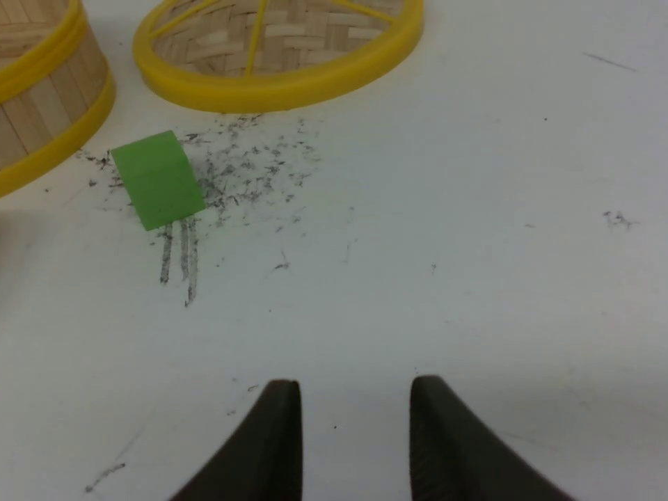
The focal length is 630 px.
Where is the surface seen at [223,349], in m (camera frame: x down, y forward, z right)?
(0.043, 0.273, -0.048)

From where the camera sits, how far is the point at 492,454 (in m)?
0.087

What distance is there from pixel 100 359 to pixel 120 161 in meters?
0.108

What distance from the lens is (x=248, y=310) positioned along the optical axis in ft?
0.944

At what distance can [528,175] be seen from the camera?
0.332 metres

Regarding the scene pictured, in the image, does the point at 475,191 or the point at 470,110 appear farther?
the point at 470,110

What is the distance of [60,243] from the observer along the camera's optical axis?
34.2cm

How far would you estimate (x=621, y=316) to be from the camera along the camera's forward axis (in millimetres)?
260

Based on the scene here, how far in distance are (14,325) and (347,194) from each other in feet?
0.582

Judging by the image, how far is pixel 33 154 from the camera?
15.12 inches

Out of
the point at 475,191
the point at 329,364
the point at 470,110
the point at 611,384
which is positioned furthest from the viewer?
the point at 470,110

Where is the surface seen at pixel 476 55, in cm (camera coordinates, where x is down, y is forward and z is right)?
(-13.2, 43.1, 9.7)

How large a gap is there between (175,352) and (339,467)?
93 millimetres

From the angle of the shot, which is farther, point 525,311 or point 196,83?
point 196,83

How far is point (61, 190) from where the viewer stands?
14.89 inches

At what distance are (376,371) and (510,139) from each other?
17.3cm

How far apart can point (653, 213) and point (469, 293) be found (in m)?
0.100

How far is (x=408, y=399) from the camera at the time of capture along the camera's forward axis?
0.243 meters

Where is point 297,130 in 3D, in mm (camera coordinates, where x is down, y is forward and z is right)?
(-75, 393, -23)

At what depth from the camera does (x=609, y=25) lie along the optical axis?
1.433ft

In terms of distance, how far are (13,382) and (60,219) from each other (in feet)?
0.373

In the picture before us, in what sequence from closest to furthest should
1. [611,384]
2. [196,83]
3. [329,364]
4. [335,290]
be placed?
[611,384]
[329,364]
[335,290]
[196,83]

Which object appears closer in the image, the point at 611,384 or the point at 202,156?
the point at 611,384
